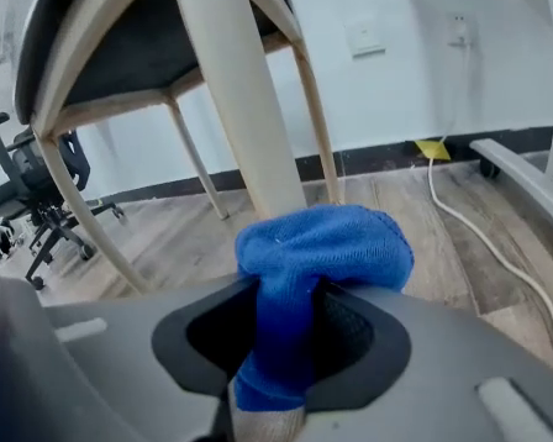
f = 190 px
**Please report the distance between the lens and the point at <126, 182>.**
about 103.8 centimeters

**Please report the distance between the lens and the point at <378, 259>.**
about 8.3 centimeters

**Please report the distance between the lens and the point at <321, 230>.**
about 9.3 centimeters

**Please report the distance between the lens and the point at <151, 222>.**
about 74.2 centimeters

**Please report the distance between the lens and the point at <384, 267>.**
about 8.4 centimeters

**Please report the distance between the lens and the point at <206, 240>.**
about 51.4 centimeters

